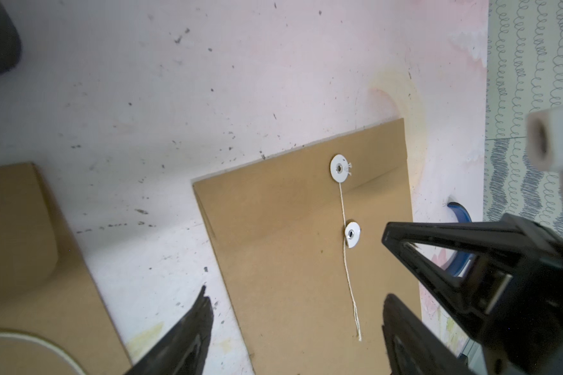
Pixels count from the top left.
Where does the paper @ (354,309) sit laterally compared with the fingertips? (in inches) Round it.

It comes to 2 inches right.

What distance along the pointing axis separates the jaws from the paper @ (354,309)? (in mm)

About 84 millimeters along the axis.

